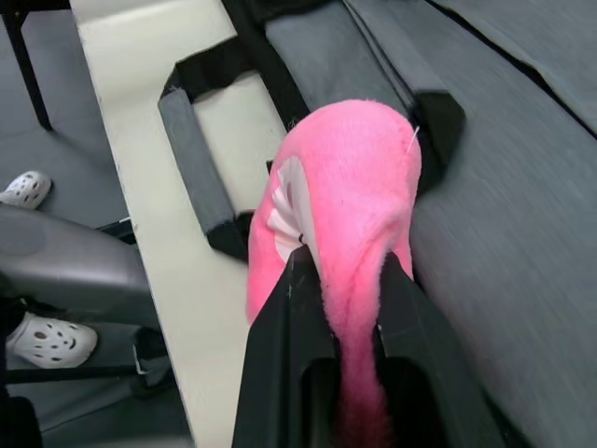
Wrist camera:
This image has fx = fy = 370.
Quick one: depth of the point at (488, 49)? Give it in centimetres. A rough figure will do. 17
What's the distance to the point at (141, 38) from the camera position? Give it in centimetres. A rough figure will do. 25
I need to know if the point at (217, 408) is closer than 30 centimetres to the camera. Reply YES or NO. YES.
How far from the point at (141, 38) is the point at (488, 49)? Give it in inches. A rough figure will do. 9
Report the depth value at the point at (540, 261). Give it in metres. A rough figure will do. 0.12
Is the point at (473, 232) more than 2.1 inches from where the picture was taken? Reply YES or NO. YES.
